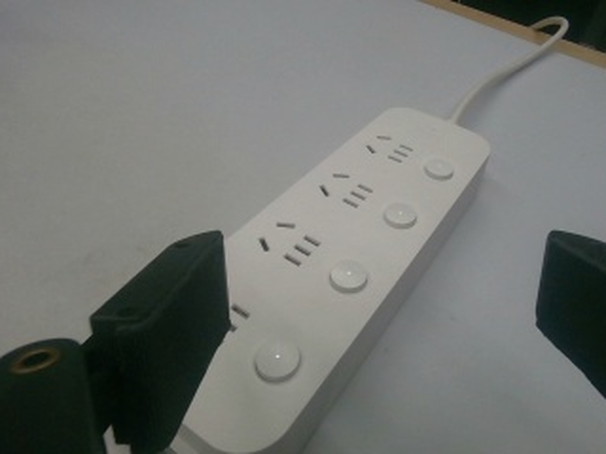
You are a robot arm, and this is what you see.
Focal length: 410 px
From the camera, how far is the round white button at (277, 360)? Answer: 13.2 centimetres from the camera.
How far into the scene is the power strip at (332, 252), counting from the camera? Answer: About 16.8 centimetres.
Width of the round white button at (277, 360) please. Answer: Maybe 1.4 centimetres.
